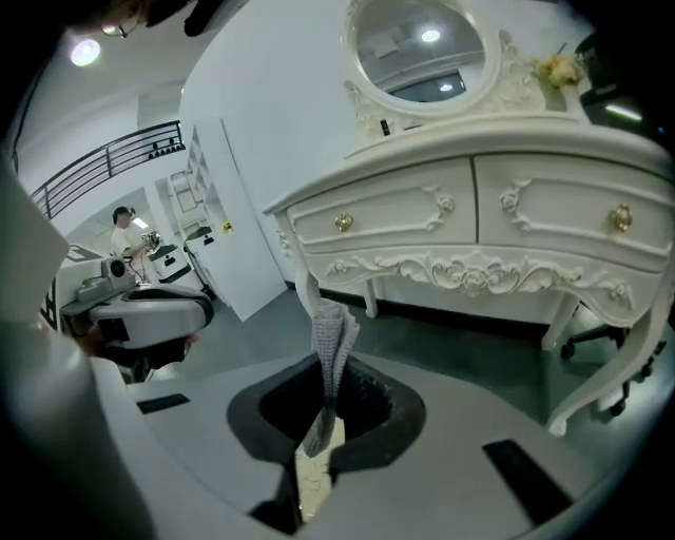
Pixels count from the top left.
Would you say the white dressing table seen at <474, 220> sits under 6.9 centimetres away from the camera? no
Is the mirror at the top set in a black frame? No, the mirror's frame is white.
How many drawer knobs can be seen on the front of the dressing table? Two knobs
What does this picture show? A gripper holds a grey cloth in front of an ornate white dressing table with a mirror, with a person and some equipment in the room behind.
